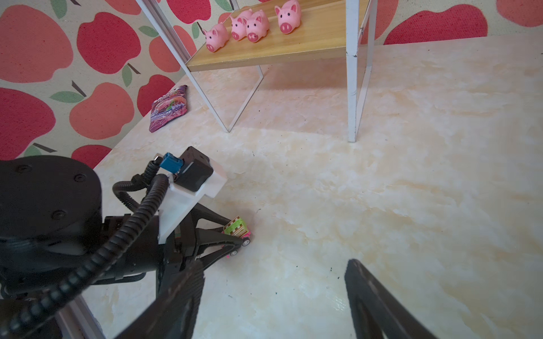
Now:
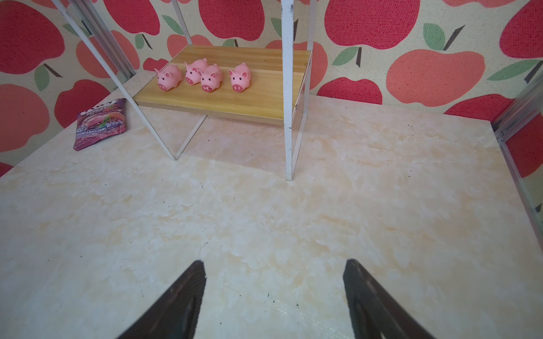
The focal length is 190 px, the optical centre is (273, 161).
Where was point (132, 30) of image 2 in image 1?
[189, 20]
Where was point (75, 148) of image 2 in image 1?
[151, 130]
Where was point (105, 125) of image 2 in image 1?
[171, 108]
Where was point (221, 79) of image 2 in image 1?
[268, 27]
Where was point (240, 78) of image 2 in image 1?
[289, 13]
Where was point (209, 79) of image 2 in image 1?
[255, 24]
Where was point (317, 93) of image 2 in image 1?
[384, 42]
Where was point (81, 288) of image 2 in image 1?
hidden
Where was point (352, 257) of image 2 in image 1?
[453, 233]
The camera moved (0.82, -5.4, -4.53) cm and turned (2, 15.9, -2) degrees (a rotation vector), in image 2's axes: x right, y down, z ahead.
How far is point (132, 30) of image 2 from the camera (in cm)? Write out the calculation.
Match in image 1: (189, 20)
Lens distortion: small, but non-square pixels can throw off triangulation
Depth: about 62.8 cm
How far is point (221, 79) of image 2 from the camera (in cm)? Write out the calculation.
Match in image 1: (268, 27)
Lens distortion: small, but non-square pixels can throw off triangulation
Depth: about 33.6 cm
